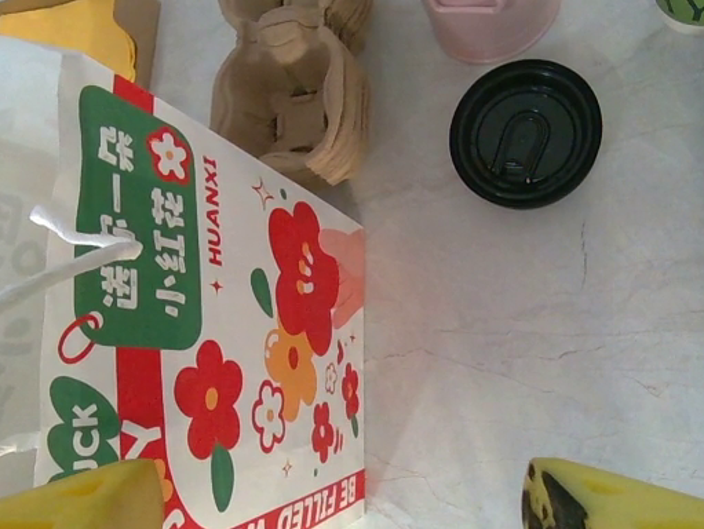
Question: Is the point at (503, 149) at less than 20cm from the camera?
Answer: no

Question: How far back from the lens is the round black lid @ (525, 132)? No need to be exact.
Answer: 36cm

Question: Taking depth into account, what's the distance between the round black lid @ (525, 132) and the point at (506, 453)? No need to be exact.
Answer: 21cm

